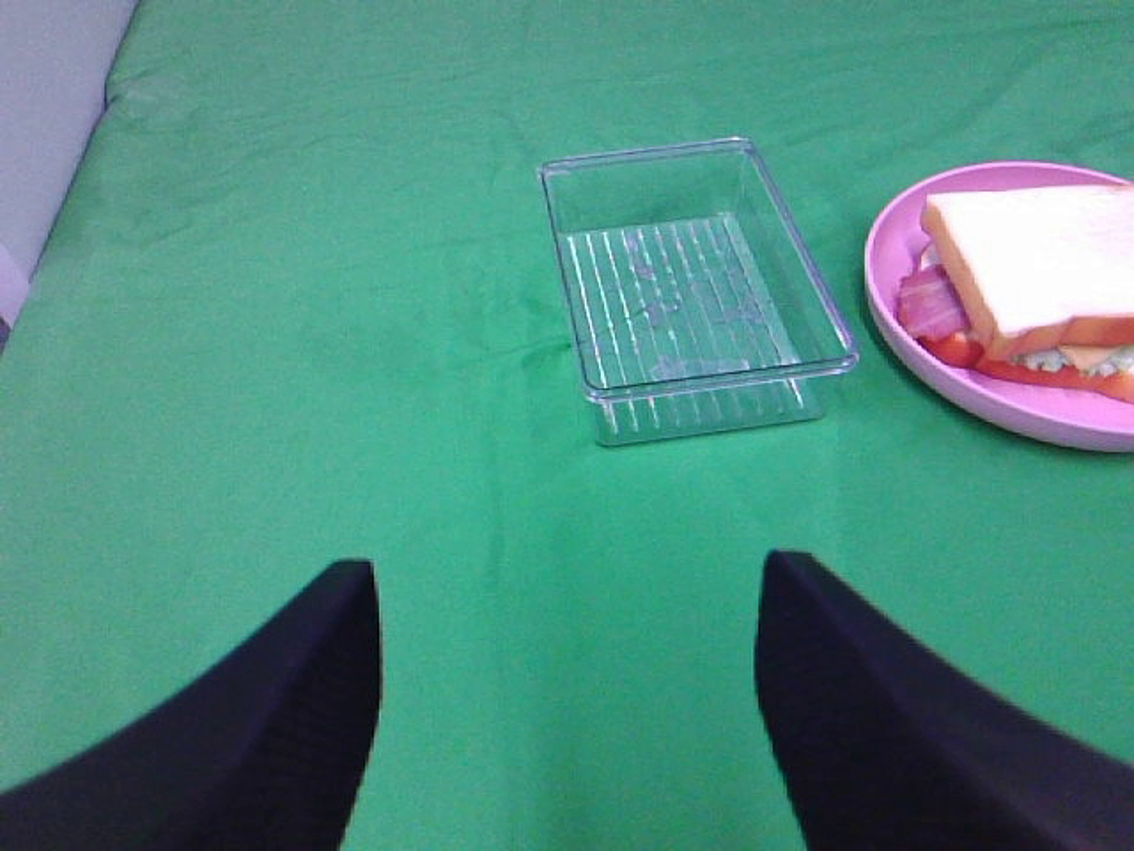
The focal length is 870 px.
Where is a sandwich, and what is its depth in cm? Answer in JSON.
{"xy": [1017, 293], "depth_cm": 43.4}
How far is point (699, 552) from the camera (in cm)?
40.8
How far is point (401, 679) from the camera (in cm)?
37.3
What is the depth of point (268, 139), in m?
0.640
